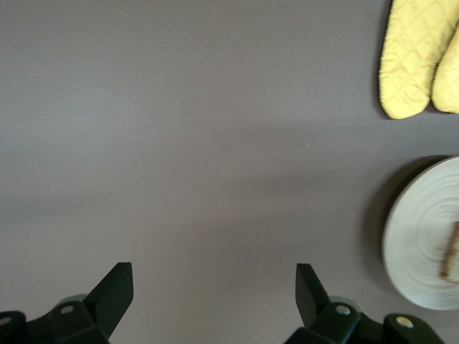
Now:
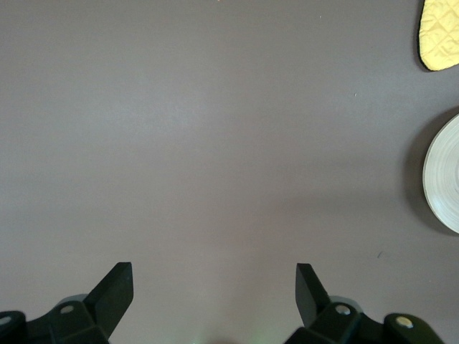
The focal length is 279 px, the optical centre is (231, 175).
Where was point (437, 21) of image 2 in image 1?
[399, 61]
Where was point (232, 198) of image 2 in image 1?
[152, 276]
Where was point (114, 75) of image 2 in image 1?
out of view
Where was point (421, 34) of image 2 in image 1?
[382, 76]
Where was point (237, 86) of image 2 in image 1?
[153, 132]
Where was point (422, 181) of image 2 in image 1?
[379, 244]
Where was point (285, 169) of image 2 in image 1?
[220, 238]
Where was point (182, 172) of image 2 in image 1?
[80, 247]
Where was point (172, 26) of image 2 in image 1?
[53, 44]
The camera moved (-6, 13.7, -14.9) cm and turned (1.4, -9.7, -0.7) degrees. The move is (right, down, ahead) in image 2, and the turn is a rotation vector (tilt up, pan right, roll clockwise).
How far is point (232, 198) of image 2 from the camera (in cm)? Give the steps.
Same point in image 1: (152, 276)
Lens distortion: small
Without the rotation = (152, 276) rotated by (-1.4, 9.7, 0.7) degrees = (199, 280)
Shift in y = 280 − 198 = 82 px
Pixels from centre = 280 − 175 = 105 px
Depth = (focal length × move down − pixels from centre × move ahead) ÷ shift = (279 × 13.7 − 105 × (-14.9)) ÷ 82 = (3822.3 − (-1564.5)) ÷ 82 = 5386.8 ÷ 82 = 65.7 cm
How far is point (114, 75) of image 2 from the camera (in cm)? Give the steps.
Same point in image 1: out of view, so can't triangulate
Estimated depth ≈ 62.1 cm
